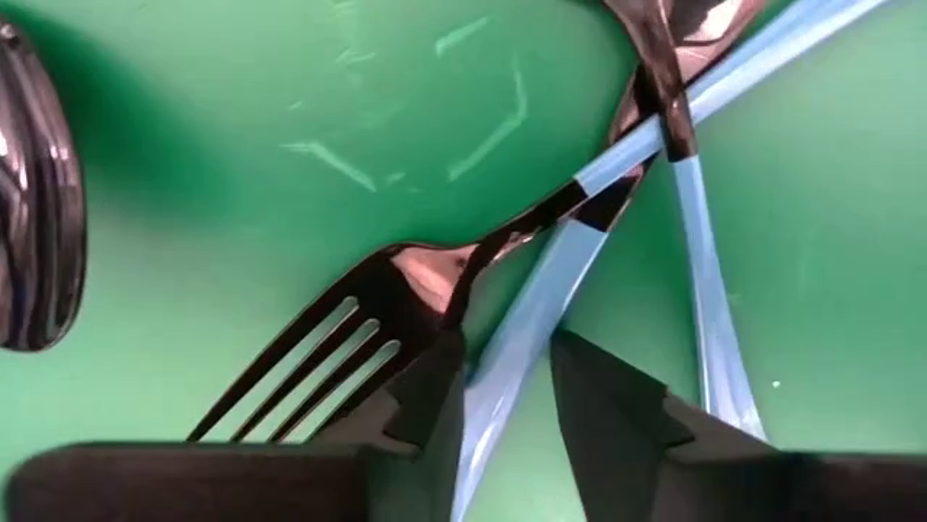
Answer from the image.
If x increases rightward in the image, is the image x of the dark fork @ (380, 302) minus the image x of the light-blue handle @ (525, 326) negative or positive?
[A] positive
[B] negative
B
If the column index for the light-blue handle @ (525, 326) were accidentally copied from the dark fork @ (380, 302), would it be too large or too small, with columns numbered left to right?
[A] too large
[B] too small
B
